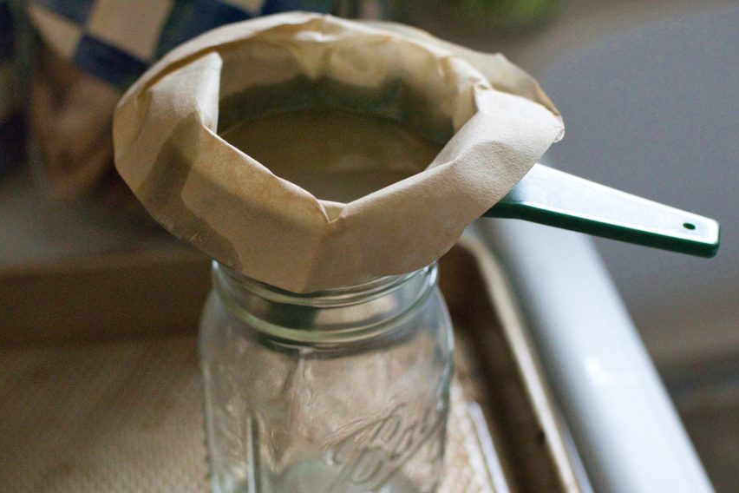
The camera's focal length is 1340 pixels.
Quick sanity check: the glass mason jar at (325, 415) more than 1000mm out from the camera? True or false?
Answer:
False.
need distance the glass mason jar at (325, 415) to the green plastic strainer handle at (607, 213)
Measure in mm.
Answer:
129
whats closer to the camera the green plastic strainer handle or the ball logo embossed on jar at (378, 447)
Answer:
green plastic strainer handle
Check whether pixel (92, 448) lies at a greater depth than the brown paper coffee filter. True or false?
Answer:
True.
Find the real distance, not the image one, between the ball logo embossed on jar at (378, 447) and the brown paper coffee filter at (326, 141). Measure in mm.
Answer:
117
